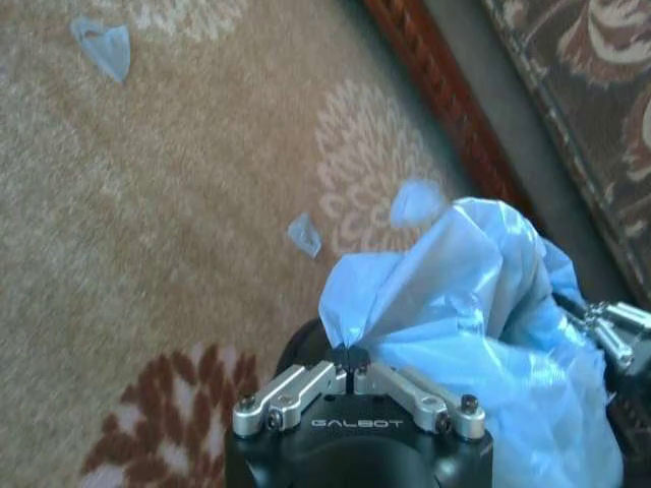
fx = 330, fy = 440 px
Does the spot at pixel (127, 363) lie farther from the camera than the spot at pixel (156, 234)?
Answer: Nope
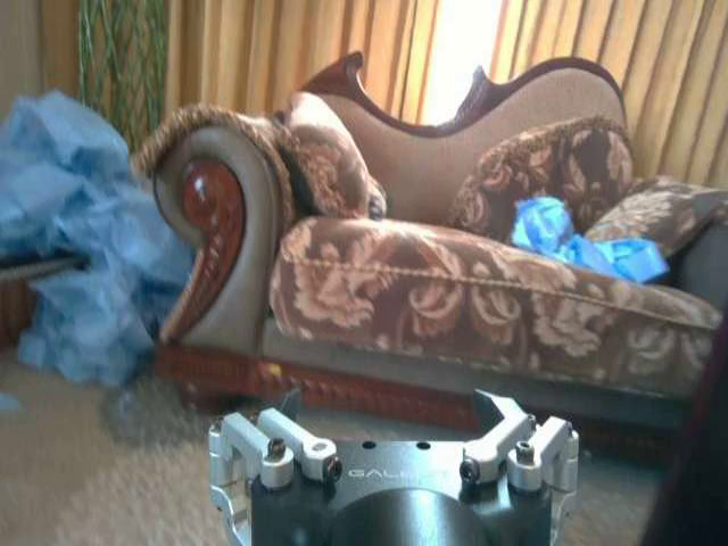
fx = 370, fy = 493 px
Does the spot at pixel (396, 407) lie farther from the camera than the spot at pixel (428, 106)?
Answer: Nope
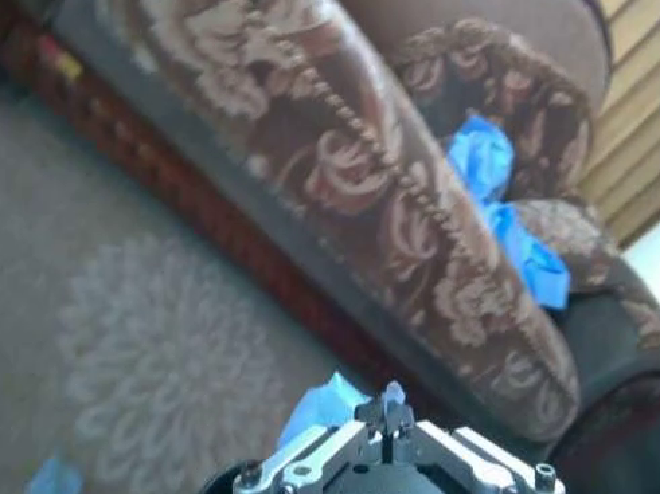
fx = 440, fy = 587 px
Does the spot at pixel (389, 426) lie farther from the camera than the spot at pixel (508, 333)?
Answer: Nope
